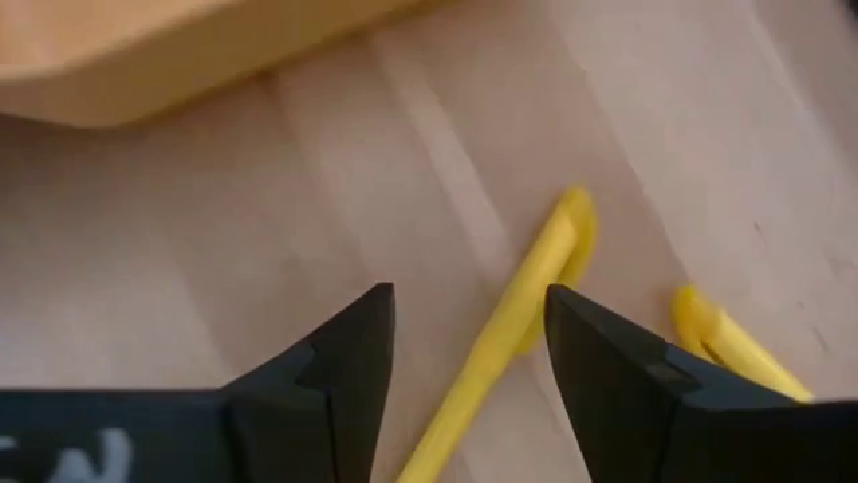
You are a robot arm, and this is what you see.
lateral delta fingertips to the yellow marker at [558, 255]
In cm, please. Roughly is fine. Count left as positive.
-3
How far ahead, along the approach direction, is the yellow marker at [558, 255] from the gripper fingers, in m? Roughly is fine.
0.04
